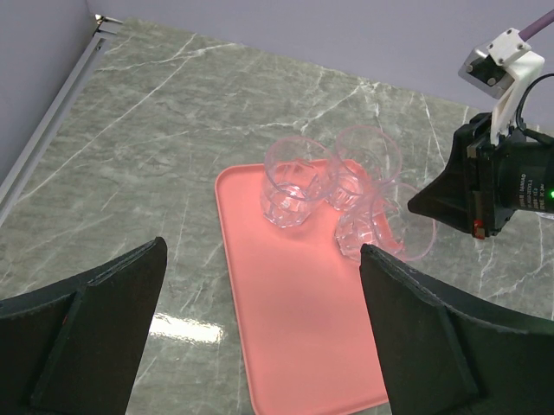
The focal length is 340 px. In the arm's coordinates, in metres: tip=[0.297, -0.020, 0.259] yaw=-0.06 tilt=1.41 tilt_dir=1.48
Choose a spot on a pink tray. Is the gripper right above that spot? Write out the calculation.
Pink tray: pixel (306, 336)
Spot straight below the gripper: (221, 340)
Error right in the picture ≈ 0.093 m
Error up in the picture ≈ 0.008 m
Picture right, in the arm's axes = (cos(yaw), sin(yaw)) = (cos(-0.06), sin(-0.06)) = (0.998, -0.060)
Picture up, in the arm's axes = (-sin(yaw), cos(yaw)) = (0.060, 0.998)
Move = error right × picture right + error up × picture up = 0.093 × (0.998, -0.060) + 0.008 × (0.060, 0.998) = (0.093, 0.002) m
New position = tip + move = (0.297, -0.020) + (0.093, 0.002) = (0.390, -0.018) m
Distance to move = √(0.093² + 0.002²) = 0.093 m
Lined up (within 0.02 m)? 0.093 ≥ 0.02, so no
